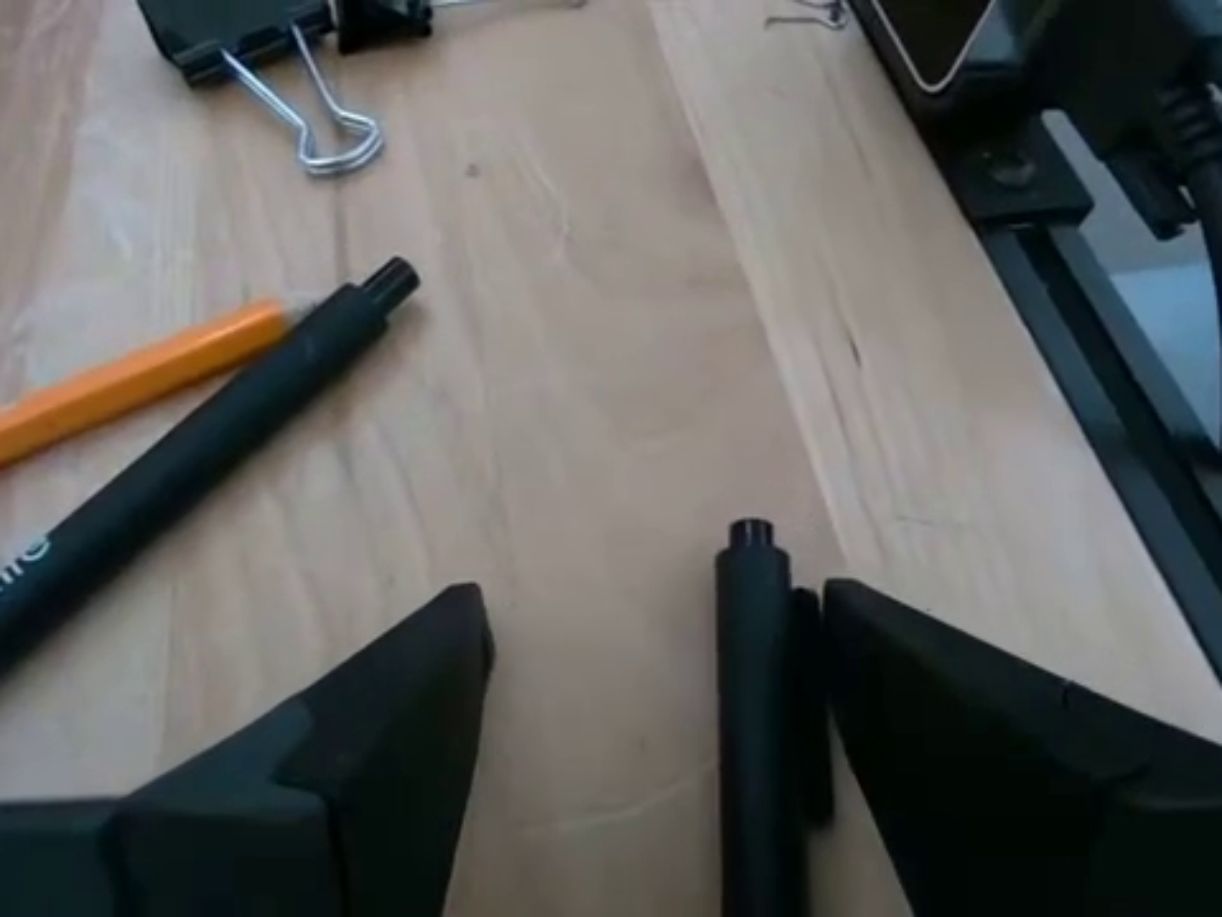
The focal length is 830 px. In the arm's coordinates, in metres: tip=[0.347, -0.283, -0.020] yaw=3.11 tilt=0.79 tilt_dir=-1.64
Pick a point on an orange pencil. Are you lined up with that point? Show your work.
Orange pencil: at (3, 454)
Spot straight below the gripper: (642, 610)
Offset right in the image: about -0.082 m
Offset up in the image: about 0.015 m
Image right, in the arm's axes = (cos(yaw), sin(yaw)) = (cos(3.11), sin(3.11)) = (-1.000, 0.032)
Image up, in the arm's axes = (-sin(yaw), cos(yaw)) = (-0.032, -1.000)
Move = offset right * image right + offset up * image up = -0.082 * (-1.000, 0.032) + 0.015 * (-0.032, -1.000) = (0.082, -0.018) m
New position = tip + move = (0.347, -0.283) + (0.082, -0.018) = (0.429, -0.301) m
Length of the move = sqrt(0.082^2 + (-0.018)^2) = 0.084 m
Lined up (within 0.02 m)? 0.084 >= 0.02, so no
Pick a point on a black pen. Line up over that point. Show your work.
Black pen: at (759, 739)
Spot straight below the gripper: (642, 610)
Offset right in the image: about 0.010 m
Offset up in the image: about -0.019 m
Image right, in the arm's axes = (cos(yaw), sin(yaw)) = (cos(3.11), sin(3.11)) = (-1.000, 0.032)
Image up, in the arm's axes = (-sin(yaw), cos(yaw)) = (-0.032, -1.000)
Move = offset right * image right + offset up * image up = 0.010 * (-1.000, 0.032) + (-0.019) * (-0.032, -1.000) = (-0.009, 0.019) m
New position = tip + move = (0.347, -0.283) + (-0.009, 0.019) = (0.338, -0.264) m
Length of the move = sqrt((-0.009)^2 + 0.019^2) = 0.021 m
Lined up before moving (within 0.02 m)? 0.021 >= 0.02, so no
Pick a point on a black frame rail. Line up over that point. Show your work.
Black frame rail: at (1121, 334)
Spot straight below the gripper: (642, 610)
Offset right in the image: about 0.064 m
Offset up in the image: about 0.033 m
Image right, in the arm's axes = (cos(yaw), sin(yaw)) = (cos(3.11), sin(3.11)) = (-1.000, 0.032)
Image up, in the arm's axes = (-sin(yaw), cos(yaw)) = (-0.032, -1.000)
Move = offset right * image right + offset up * image up = 0.064 * (-1.000, 0.032) + 0.033 * (-0.032, -1.000) = (-0.065, -0.031) m
New position = tip + move = (0.347, -0.283) + (-0.065, -0.031) = (0.282, -0.314) m
Length of the move = sqrt((-0.065)^2 + (-0.031)^2) = 0.072 m
Lined up before moving (within 0.02 m)? 0.072 >= 0.02, so no
